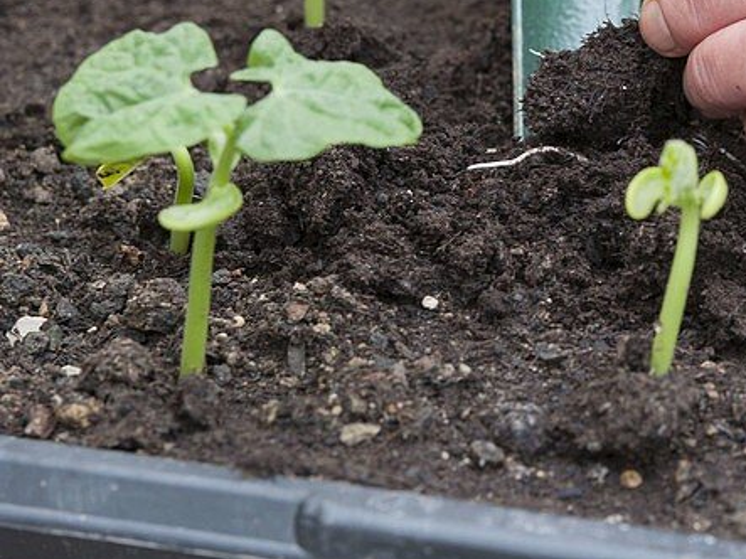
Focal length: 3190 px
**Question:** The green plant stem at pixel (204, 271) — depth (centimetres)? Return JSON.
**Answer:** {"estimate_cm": 64.4}

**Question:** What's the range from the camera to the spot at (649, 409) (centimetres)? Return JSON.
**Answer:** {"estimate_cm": 63.3}

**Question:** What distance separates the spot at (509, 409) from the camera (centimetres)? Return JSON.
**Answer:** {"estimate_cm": 64.6}

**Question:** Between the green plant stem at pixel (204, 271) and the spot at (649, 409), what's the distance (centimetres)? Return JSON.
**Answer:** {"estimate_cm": 9.4}

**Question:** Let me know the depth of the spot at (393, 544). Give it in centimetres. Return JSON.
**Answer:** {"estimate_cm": 59.6}

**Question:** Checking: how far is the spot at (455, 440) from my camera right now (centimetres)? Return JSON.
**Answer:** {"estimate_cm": 64.0}

